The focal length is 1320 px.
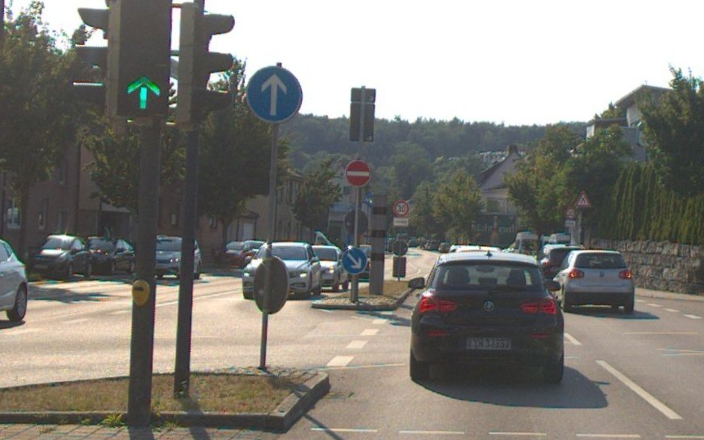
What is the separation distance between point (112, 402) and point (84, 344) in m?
8.00

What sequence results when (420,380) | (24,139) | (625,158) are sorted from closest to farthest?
(420,380) → (24,139) → (625,158)

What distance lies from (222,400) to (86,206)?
2152 inches

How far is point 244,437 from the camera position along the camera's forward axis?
33.8ft

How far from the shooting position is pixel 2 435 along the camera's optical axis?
400 inches

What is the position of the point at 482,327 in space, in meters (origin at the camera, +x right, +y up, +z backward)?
(1.37, -1.08, -13.78)

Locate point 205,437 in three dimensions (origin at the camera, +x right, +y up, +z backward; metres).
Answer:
(-1.12, -1.58, -10.26)

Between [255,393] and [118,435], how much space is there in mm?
2043

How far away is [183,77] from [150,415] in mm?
2594

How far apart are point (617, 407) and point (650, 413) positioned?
33cm

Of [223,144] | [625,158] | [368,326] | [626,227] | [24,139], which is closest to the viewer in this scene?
[368,326]

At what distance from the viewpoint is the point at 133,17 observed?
34.3ft

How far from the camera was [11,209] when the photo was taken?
55.1 metres

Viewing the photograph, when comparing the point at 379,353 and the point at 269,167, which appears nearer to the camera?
the point at 379,353

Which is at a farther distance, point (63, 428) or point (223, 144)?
point (223, 144)

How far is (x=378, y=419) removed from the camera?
37.8 ft

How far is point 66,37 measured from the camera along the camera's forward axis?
155 feet

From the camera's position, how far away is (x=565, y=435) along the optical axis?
1053 cm

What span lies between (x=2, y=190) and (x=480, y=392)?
141 ft

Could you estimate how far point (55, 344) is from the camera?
19.2 metres

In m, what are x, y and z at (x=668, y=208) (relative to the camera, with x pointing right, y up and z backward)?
(12.75, 0.43, -52.27)

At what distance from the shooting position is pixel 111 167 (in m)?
59.1
